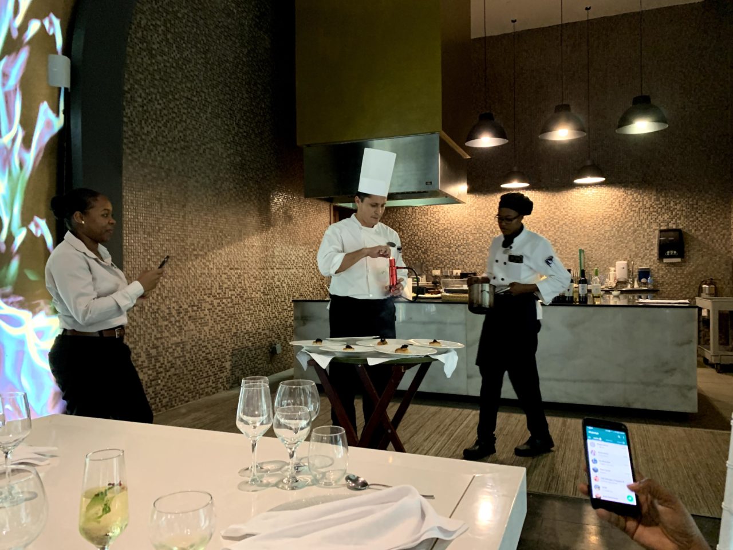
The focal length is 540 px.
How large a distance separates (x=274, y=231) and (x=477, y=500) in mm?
4906

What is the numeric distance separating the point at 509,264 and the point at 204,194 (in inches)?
106

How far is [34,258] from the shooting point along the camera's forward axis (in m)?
3.11

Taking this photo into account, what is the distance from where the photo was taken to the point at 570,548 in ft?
6.90

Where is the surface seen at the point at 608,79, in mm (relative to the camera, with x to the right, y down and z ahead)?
(2996, -2422, 6742)

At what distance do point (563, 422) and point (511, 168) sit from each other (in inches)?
159

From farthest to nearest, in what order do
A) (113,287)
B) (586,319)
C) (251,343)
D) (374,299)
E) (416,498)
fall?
(251,343), (586,319), (374,299), (113,287), (416,498)

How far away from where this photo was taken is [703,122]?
6391mm

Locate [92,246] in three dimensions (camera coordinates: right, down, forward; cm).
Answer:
(-124, -13, 247)

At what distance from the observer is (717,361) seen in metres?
5.77

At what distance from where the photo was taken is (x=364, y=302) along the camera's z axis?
2.95 meters

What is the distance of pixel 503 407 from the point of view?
4336 millimetres

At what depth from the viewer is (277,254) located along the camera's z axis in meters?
5.70

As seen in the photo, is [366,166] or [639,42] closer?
[366,166]

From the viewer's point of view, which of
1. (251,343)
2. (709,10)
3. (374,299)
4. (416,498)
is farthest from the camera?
(709,10)

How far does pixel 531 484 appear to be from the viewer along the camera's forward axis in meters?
2.77

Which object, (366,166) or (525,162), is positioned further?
(525,162)

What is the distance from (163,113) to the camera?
13.6ft

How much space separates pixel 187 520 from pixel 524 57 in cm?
757

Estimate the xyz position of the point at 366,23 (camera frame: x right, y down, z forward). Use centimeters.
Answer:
(0, -225, 486)

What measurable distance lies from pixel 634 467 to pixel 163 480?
849 mm

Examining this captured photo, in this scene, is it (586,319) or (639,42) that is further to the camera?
(639,42)

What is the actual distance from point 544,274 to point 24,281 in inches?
118
